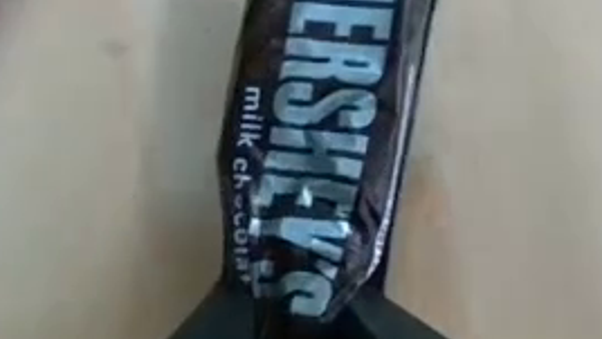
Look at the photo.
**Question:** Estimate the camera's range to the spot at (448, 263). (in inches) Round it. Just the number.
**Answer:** 4

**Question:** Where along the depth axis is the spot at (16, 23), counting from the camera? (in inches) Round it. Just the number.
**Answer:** 4

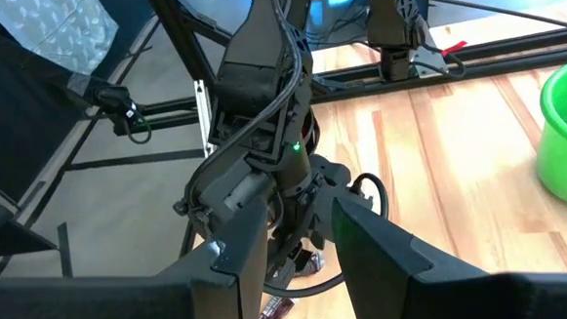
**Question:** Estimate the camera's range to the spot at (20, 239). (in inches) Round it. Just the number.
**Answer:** 61

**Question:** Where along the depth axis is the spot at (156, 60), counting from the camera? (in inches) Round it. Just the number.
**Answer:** 105

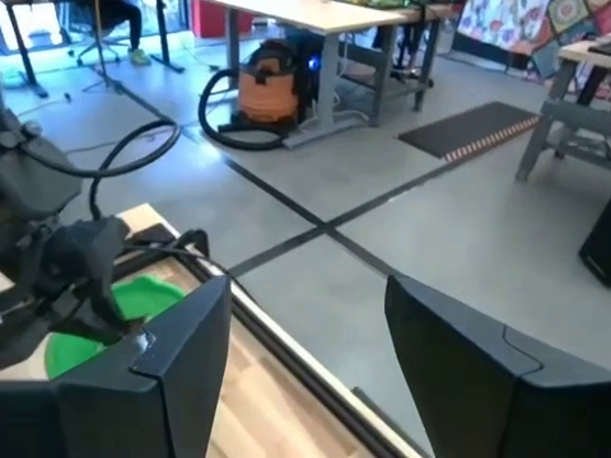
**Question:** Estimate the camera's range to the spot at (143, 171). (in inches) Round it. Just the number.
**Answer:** 104

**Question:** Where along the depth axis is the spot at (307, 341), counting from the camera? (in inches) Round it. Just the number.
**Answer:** 65

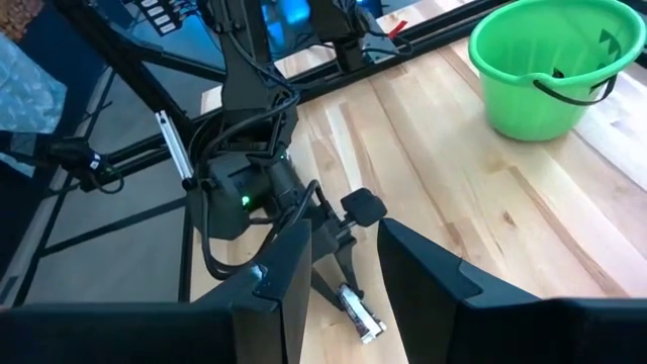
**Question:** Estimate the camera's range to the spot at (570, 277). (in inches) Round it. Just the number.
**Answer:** 14

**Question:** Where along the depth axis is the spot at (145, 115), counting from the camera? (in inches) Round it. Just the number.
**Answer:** 95

